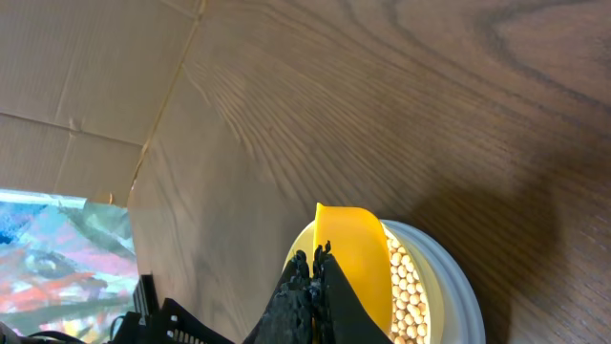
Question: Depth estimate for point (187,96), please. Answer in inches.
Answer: The depth is 28.9 inches.

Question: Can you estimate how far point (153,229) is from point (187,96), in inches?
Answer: I get 12.7 inches.

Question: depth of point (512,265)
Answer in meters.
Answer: The camera is 0.205 meters from point (512,265).

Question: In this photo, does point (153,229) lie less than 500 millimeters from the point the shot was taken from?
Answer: no

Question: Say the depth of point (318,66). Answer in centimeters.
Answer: It's 39.8 centimeters away.

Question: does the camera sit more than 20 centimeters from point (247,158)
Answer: yes

